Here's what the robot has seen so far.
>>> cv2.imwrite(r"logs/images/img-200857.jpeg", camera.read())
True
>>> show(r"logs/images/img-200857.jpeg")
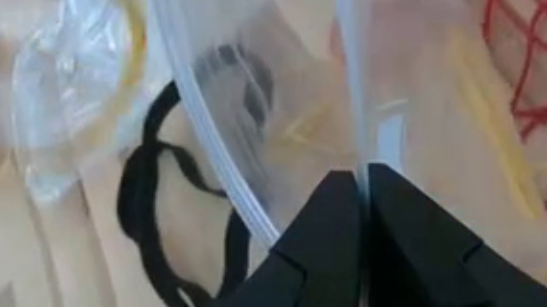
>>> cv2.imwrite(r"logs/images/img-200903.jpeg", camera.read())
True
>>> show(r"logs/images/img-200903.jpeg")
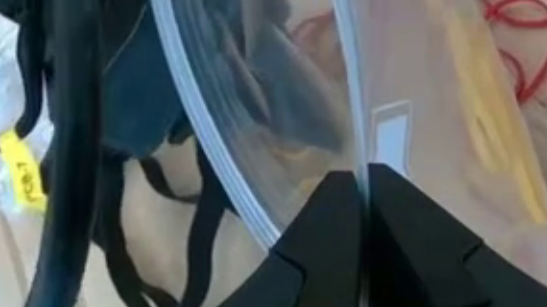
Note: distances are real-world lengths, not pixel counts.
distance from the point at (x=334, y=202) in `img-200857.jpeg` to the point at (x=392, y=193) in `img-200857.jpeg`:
0.9 centimetres.
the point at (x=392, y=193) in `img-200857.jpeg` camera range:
9.0 centimetres.
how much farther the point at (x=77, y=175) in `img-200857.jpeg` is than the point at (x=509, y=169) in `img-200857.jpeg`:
17.6 centimetres.
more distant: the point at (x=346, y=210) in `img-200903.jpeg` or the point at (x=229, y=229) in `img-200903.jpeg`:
The point at (x=229, y=229) in `img-200903.jpeg`.
